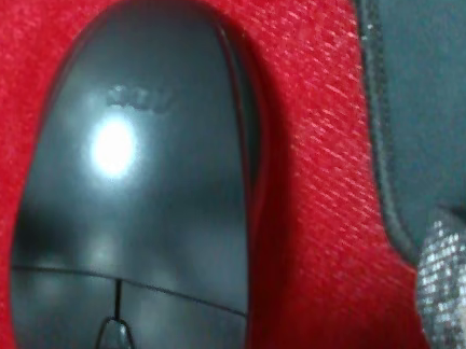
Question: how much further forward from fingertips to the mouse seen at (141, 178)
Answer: 2.0 cm

